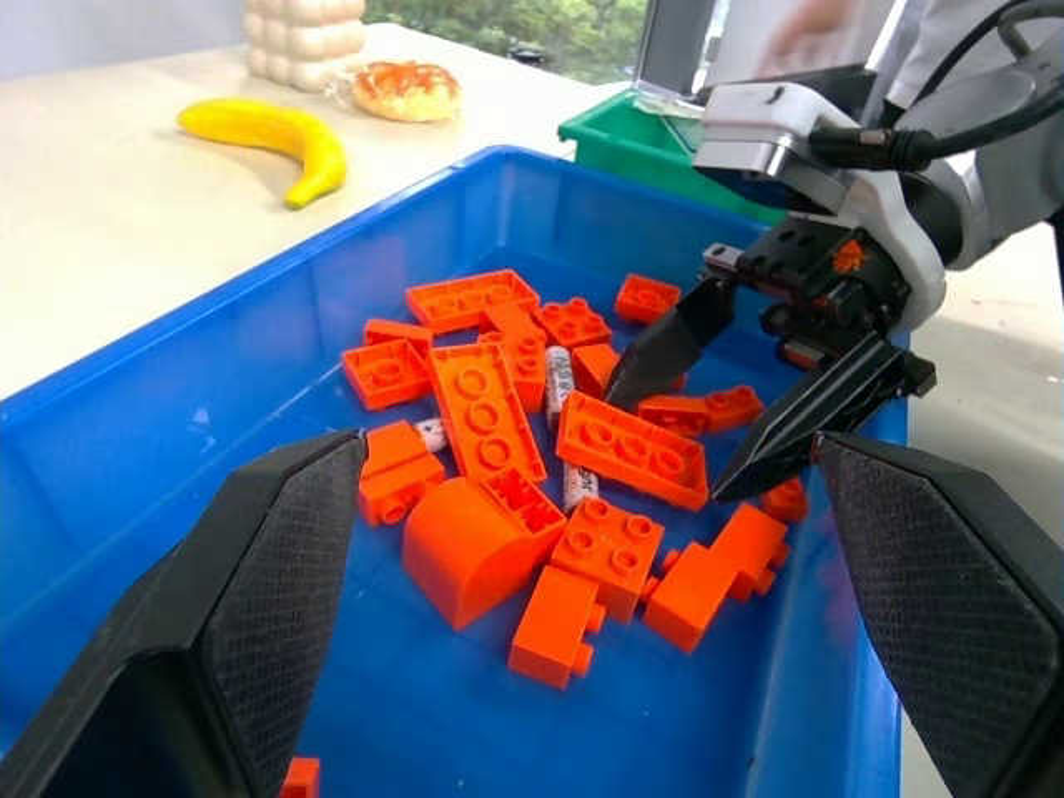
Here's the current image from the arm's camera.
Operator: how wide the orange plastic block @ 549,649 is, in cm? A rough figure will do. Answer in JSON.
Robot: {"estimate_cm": 2}
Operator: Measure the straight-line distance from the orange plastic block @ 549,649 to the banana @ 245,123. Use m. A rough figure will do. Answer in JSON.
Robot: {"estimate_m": 0.45}
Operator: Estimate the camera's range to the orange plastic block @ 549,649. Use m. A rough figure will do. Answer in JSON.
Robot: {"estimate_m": 0.19}
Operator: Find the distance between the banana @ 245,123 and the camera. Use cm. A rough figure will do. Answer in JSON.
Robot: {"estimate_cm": 47}
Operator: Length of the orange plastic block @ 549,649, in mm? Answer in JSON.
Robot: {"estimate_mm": 32}
